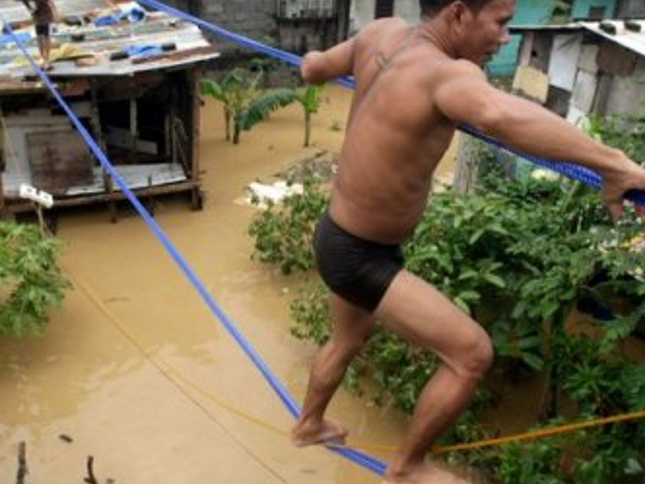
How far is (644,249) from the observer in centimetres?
402

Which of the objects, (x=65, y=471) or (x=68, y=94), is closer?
(x=65, y=471)

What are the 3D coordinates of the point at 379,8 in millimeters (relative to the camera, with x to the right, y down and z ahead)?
(1387, -5665, 15698)

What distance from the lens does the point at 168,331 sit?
24.8 ft

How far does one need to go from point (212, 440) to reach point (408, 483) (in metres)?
3.75

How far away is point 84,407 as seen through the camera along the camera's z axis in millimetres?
6430

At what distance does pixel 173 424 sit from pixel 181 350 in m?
1.13

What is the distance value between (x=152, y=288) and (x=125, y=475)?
2.93m

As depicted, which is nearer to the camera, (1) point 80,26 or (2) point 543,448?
(2) point 543,448

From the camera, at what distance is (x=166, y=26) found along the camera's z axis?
10184mm

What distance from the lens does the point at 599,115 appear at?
30.4 ft

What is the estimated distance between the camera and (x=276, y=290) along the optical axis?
328 inches

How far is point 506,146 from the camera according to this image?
192 cm

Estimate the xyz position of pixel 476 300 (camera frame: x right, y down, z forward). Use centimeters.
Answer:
(121, 45, 529)

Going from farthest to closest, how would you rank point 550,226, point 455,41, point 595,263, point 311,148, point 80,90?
point 311,148 → point 80,90 → point 550,226 → point 595,263 → point 455,41

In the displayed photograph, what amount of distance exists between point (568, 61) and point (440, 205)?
5.13 m

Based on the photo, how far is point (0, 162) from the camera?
341 inches

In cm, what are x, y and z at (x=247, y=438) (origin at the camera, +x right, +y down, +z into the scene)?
(-68, 176, 612)

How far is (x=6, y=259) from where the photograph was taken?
22.0 ft

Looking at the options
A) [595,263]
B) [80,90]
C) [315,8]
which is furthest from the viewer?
[315,8]

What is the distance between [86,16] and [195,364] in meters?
6.58

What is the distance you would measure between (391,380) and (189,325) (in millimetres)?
2688

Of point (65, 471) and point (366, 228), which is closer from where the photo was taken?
point (366, 228)
